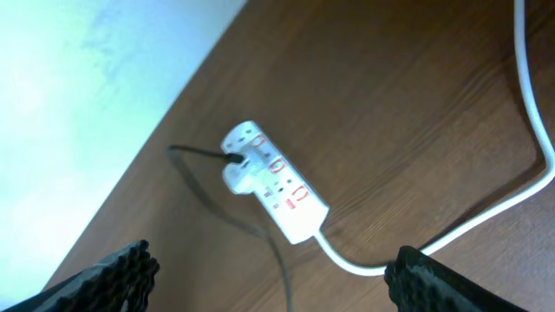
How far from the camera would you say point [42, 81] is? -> Its depth is about 0.43 m.
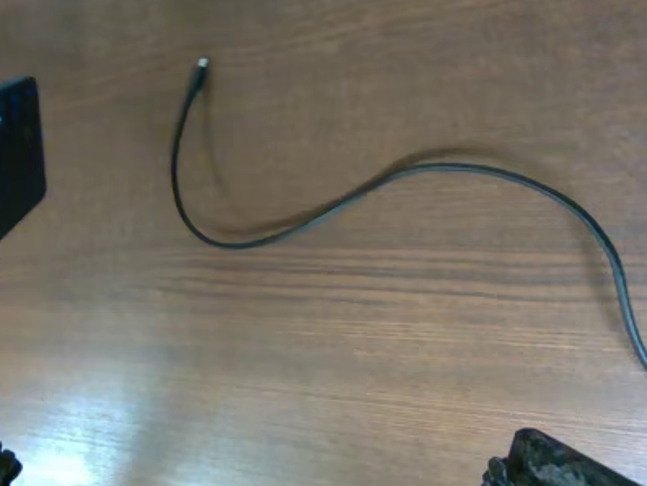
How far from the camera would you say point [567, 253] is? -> Its depth is about 0.32 m.
